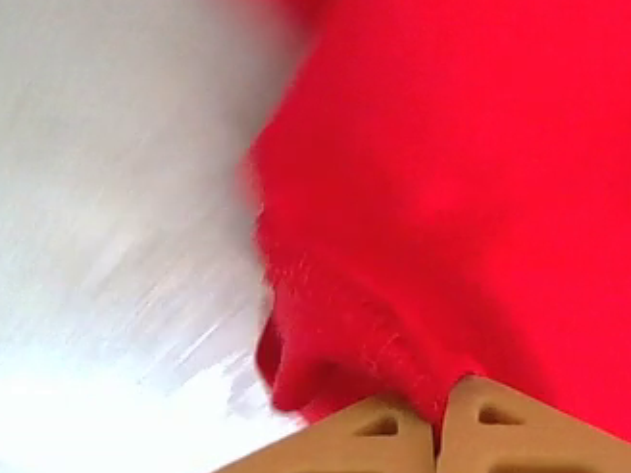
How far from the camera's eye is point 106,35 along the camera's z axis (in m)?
0.141

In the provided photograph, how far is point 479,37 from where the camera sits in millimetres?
143

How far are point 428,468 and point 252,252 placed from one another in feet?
0.299

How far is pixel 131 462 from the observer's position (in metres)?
0.166

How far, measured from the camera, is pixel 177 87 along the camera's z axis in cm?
14.7

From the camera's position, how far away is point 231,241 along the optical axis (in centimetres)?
15.7

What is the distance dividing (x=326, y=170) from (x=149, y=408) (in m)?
0.061

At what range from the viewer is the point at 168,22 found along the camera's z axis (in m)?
0.143

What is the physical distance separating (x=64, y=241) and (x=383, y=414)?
0.286ft

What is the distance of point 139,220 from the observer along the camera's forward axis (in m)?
0.152

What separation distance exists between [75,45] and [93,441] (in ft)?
0.257

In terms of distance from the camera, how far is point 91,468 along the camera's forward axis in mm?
164

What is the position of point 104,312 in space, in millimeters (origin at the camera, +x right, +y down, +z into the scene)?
(-40, 14, 156)

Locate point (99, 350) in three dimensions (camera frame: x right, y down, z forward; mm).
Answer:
(-42, 22, 158)

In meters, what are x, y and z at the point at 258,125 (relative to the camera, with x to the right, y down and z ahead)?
(-0.011, -0.022, 0.152)

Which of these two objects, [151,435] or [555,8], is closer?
[555,8]

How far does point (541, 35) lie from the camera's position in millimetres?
145

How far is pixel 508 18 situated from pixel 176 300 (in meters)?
0.088
